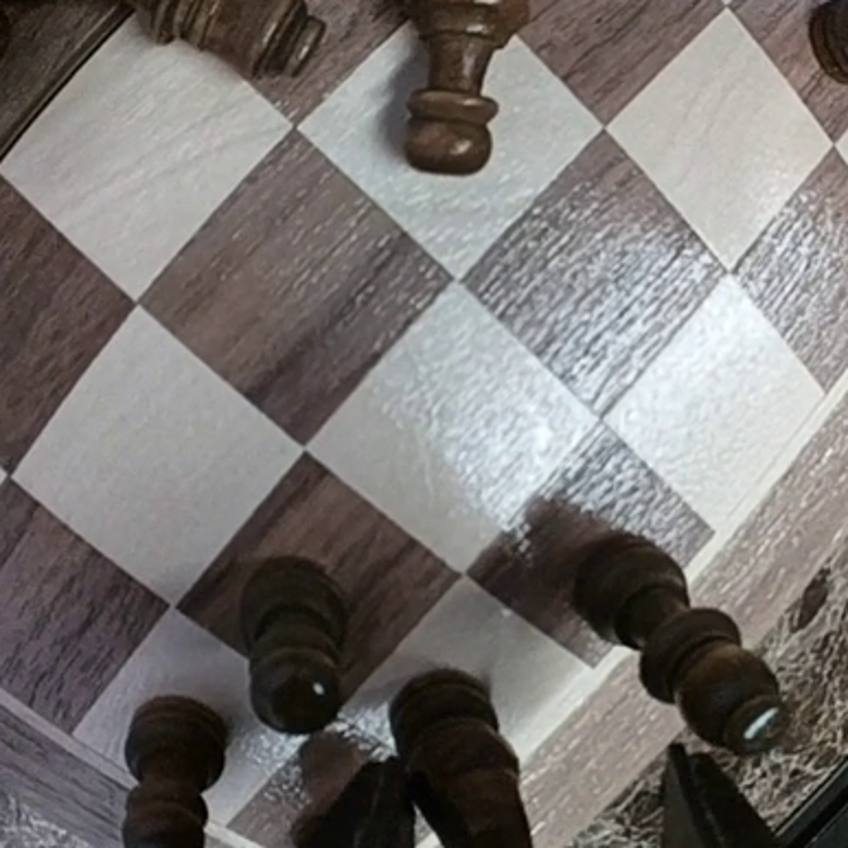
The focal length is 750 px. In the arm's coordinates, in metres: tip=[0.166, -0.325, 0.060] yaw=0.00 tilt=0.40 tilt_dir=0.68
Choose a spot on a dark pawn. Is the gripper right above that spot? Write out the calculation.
Dark pawn: pixel (629, 592)
Where the gripper would land: (491, 706)
Gap right in the picture ≈ 0.017 m
Gap up in the picture ≈ 0.023 m
Picture right, in the arm's axes = (cos(yaw), sin(yaw)) = (cos(0.00), sin(0.00)) = (1.000, 0.000)
Picture up, in the arm's axes = (-sin(yaw), cos(yaw)) = (0.000, 1.000)
Move = gap right · picture right + gap up · picture up = 0.017 · (1.000, 0.000) + 0.023 · (0.000, 1.000) = (0.017, 0.023) m
New position = tip + move = (0.166, -0.325) + (0.017, 0.023) = (0.183, -0.302) m
Distance to move = √(0.017² + 0.023²) = 0.029 m
Lined up (within 0.02 m)? 0.029 ≥ 0.02, so no
